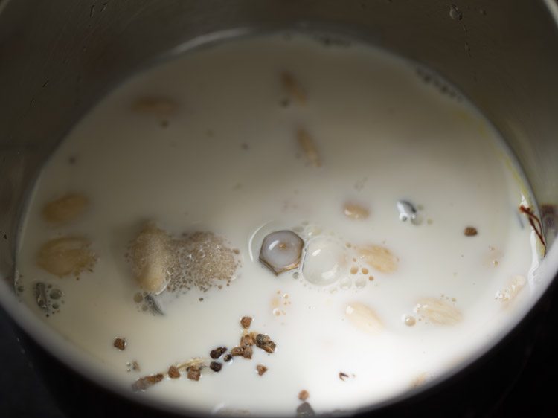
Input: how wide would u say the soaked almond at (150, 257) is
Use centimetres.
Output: 1.1 cm
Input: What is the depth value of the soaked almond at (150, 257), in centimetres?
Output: 34.2 cm
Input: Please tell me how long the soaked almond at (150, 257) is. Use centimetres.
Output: 1.9 cm
